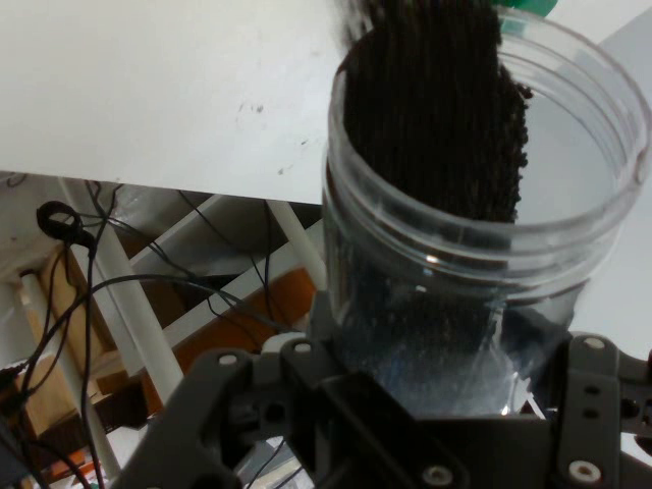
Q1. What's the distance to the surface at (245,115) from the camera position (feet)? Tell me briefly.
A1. Around 1.5 ft.

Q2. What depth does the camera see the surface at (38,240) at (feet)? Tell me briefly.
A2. Close to 5.4 ft.

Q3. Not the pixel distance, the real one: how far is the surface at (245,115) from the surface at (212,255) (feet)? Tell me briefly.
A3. Just about 3.4 ft.

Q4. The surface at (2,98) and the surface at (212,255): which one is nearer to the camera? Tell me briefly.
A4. The closer one is the surface at (2,98).

